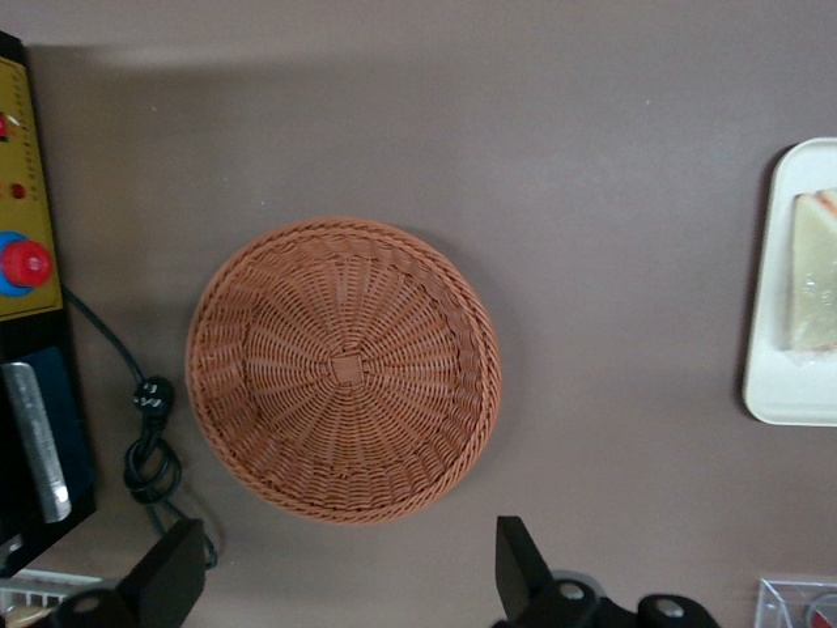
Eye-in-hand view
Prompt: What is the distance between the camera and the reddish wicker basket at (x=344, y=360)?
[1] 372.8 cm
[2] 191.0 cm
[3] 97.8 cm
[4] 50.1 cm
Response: [4]

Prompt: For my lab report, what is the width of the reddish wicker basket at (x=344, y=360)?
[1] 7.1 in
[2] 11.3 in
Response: [2]

